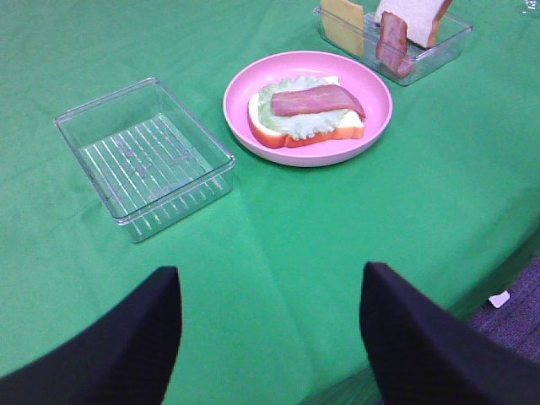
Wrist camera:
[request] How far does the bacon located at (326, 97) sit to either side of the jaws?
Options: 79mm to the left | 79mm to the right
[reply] 79mm to the right
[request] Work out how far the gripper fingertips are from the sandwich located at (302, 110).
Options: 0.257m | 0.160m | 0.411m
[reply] 0.411m
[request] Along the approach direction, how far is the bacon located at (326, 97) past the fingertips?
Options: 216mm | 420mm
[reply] 420mm
